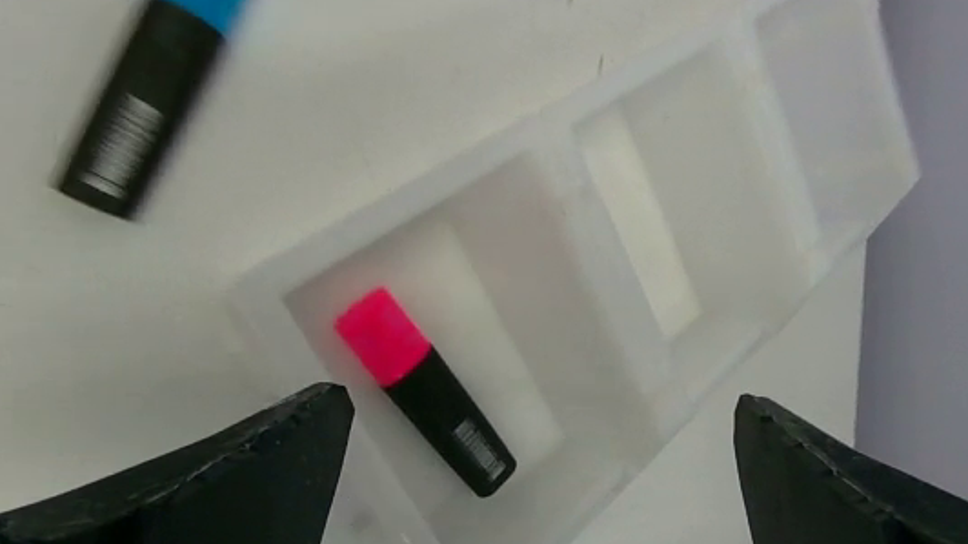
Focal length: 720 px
the pink-capped marker at (x=393, y=350) width estimate:
2.5 cm
the pink-capped marker at (x=393, y=350)–the blue-capped marker at (x=188, y=20) distance:
13.6 cm
closer to viewer the pink-capped marker at (x=393, y=350) vs the blue-capped marker at (x=188, y=20):
the blue-capped marker
